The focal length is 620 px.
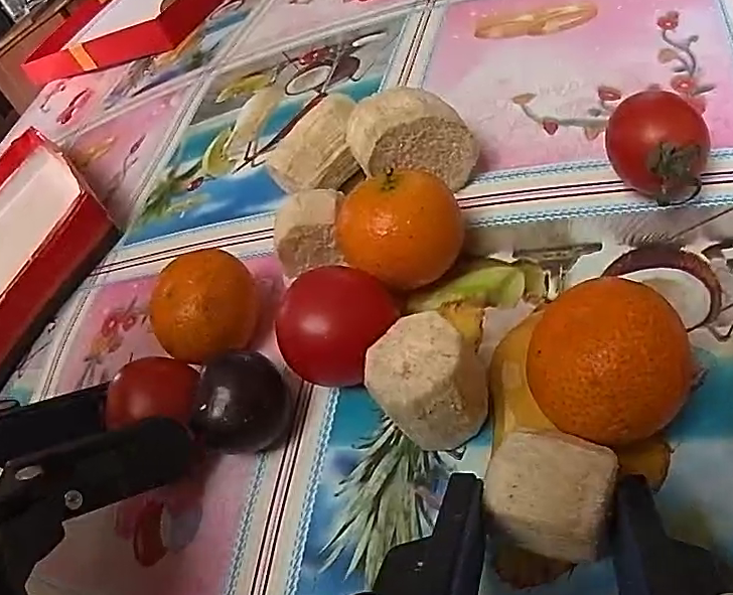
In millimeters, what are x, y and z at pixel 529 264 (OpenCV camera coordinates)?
(45, -9, 167)

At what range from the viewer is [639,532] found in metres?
0.088

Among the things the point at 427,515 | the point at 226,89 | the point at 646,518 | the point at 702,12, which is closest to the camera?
the point at 646,518

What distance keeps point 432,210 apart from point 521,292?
32 millimetres

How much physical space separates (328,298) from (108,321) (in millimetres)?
136

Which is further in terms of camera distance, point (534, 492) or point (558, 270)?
point (558, 270)

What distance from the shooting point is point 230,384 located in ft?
0.530

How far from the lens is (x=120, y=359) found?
8.95 inches

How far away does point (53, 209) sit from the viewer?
345 mm

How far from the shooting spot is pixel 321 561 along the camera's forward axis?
0.142 m

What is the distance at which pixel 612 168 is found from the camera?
0.175 meters

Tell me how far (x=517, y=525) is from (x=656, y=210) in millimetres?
100

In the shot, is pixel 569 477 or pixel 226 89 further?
pixel 226 89

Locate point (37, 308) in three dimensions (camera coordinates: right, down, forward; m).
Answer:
(-0.158, 0.003, 0.264)

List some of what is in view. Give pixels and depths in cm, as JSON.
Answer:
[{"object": "orange", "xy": [610, 361], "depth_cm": 11.0}, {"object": "beige cut chunk", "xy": [553, 494], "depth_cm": 10.5}]

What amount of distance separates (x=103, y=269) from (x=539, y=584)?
23.9 cm

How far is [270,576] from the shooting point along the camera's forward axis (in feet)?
0.477

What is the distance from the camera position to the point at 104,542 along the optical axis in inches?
7.05
